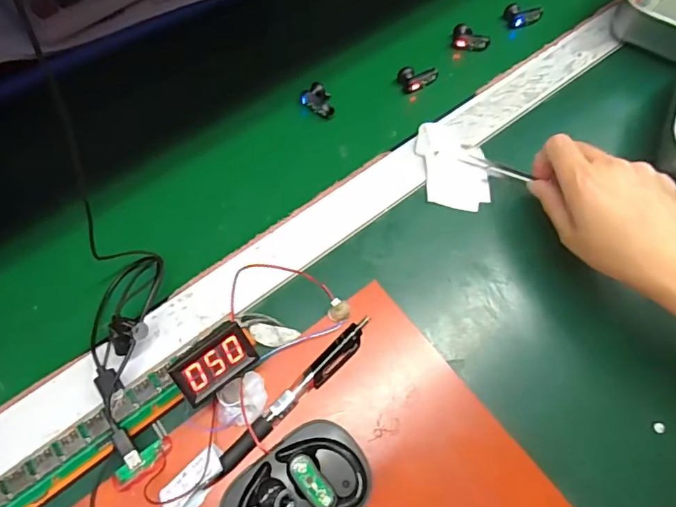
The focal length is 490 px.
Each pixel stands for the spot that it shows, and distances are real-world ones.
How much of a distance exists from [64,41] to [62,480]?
33.8cm

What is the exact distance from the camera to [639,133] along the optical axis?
1.424 ft

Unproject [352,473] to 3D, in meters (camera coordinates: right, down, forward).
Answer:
(0.009, 0.128, 0.287)

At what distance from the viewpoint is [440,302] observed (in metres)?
0.378

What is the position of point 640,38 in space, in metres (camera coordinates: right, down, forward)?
(0.284, -0.202, 0.462)

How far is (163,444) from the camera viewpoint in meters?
0.312

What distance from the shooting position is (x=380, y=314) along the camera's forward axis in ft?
1.151

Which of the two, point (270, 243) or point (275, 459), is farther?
point (270, 243)

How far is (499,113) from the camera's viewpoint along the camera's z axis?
44.3 centimetres

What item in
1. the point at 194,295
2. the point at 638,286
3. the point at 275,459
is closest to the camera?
the point at 275,459

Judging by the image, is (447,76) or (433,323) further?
(447,76)

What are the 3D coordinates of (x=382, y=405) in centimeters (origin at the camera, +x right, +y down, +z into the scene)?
(3.0, 10.2, 33.0)

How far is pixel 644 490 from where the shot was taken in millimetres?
334

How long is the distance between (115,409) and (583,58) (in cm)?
50.6

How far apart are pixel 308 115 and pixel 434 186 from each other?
0.130 meters

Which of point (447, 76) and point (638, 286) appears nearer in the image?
point (638, 286)

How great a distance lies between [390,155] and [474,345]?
0.567 ft

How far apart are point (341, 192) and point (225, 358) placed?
0.175 meters

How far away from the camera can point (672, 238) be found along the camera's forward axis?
1.021 feet

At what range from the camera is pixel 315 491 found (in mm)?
276

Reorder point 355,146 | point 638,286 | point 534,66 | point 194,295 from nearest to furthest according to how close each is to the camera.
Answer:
point 638,286
point 194,295
point 355,146
point 534,66

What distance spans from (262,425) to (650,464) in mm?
264

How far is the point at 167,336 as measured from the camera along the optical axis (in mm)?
354
